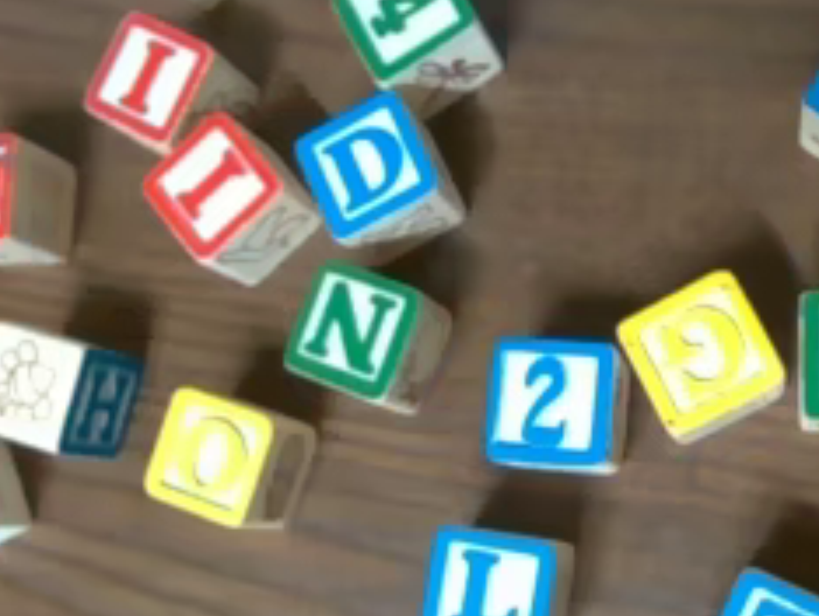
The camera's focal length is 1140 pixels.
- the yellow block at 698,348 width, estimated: 30 mm.
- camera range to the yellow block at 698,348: 265 mm.
